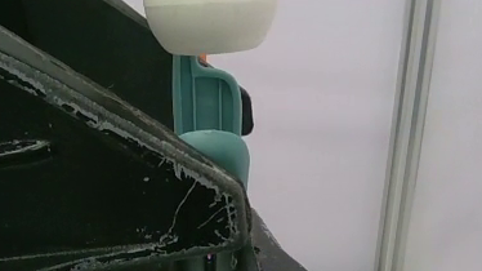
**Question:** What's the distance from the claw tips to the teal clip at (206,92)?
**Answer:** 5.3 centimetres

